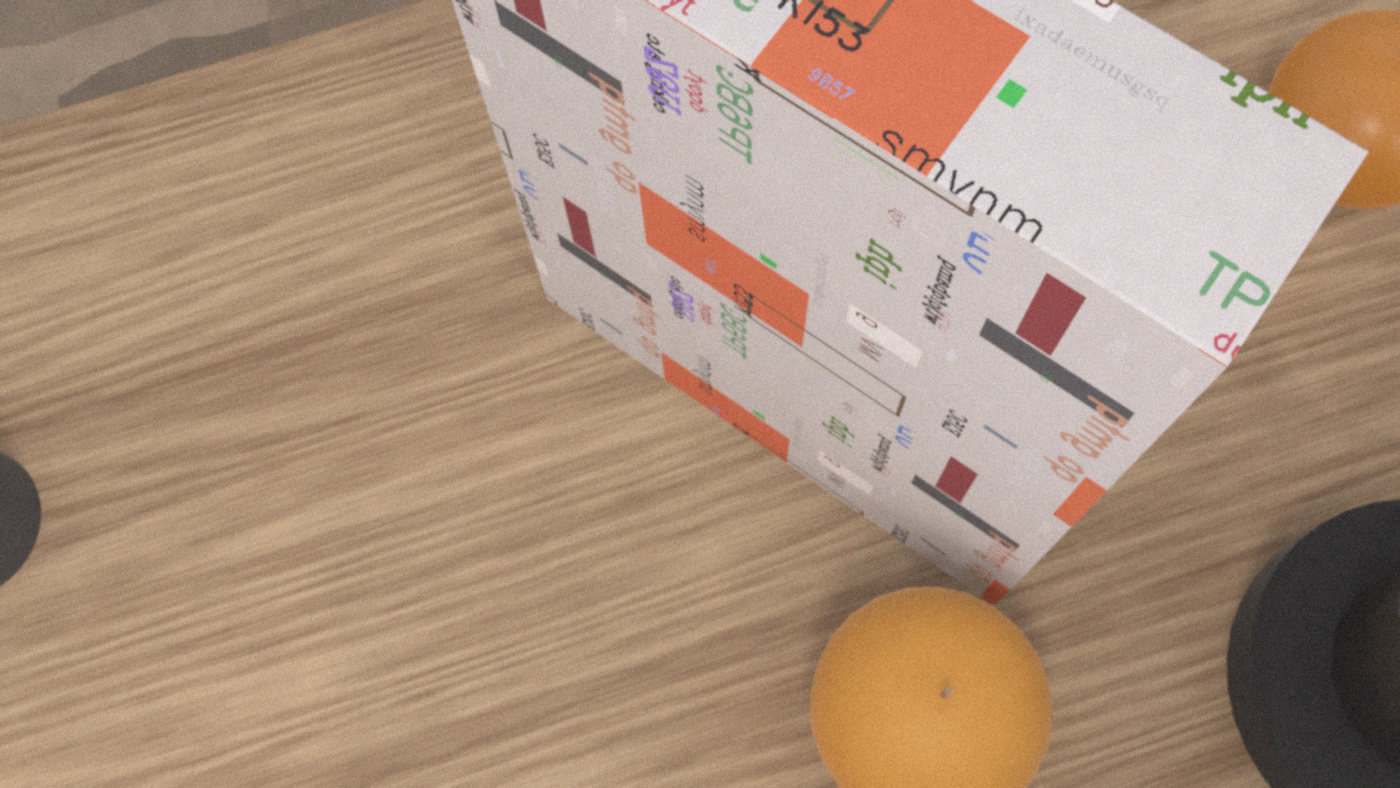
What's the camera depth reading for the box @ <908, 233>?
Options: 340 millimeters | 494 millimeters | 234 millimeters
340 millimeters
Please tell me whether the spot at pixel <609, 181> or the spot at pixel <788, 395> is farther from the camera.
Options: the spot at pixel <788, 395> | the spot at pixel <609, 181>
the spot at pixel <788, 395>
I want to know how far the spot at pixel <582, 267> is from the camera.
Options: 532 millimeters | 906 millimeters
532 millimeters
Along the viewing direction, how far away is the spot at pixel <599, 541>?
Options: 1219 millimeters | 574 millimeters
574 millimeters
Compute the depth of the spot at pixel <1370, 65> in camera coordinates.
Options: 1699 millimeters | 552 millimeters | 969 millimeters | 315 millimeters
552 millimeters
